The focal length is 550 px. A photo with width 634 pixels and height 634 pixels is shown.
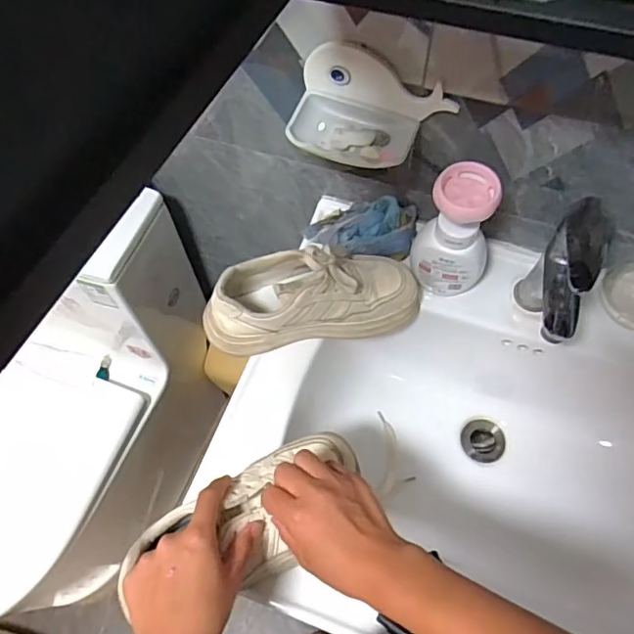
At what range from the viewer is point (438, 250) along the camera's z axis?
0.60 metres

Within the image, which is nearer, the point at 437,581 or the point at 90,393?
the point at 437,581

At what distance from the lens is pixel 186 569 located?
402 mm

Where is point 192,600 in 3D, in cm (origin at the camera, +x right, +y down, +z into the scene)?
(-8.9, 20.1, 38.9)

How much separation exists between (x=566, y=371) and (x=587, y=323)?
6.4cm

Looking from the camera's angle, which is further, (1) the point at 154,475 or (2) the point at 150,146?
(1) the point at 154,475

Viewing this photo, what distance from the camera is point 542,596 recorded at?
2.006ft

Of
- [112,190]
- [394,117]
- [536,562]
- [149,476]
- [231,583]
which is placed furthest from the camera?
[149,476]

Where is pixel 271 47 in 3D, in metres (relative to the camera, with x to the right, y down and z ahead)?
(-0.046, -0.275, 0.558)

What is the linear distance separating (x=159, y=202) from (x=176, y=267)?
0.14m

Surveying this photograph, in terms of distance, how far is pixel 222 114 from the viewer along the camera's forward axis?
670 mm

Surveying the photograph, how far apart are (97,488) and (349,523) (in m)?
0.62

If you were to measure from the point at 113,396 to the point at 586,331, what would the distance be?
28.54 inches

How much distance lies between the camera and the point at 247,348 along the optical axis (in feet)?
1.98

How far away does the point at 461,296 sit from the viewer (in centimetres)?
67.8

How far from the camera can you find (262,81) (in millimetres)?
604

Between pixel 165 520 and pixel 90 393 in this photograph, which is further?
pixel 90 393

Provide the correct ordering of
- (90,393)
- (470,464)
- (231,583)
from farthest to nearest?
(90,393)
(470,464)
(231,583)

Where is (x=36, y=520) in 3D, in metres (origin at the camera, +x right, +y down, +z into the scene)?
(-0.444, 0.321, 0.867)

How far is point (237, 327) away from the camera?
22.98 inches

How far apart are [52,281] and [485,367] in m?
0.60

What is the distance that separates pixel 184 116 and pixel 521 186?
1.402 feet

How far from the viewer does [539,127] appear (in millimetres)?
532
